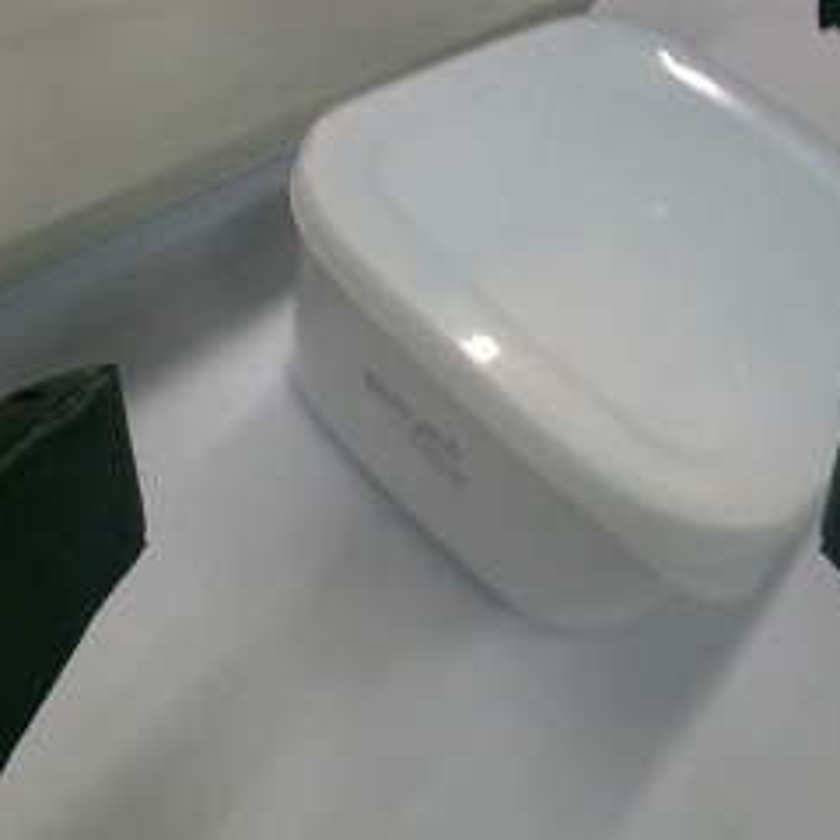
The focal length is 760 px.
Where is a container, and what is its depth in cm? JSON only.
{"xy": [600, 330], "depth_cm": 13.9}
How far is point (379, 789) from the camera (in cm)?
14.3
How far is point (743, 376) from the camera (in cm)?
14.0
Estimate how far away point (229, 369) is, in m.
0.188
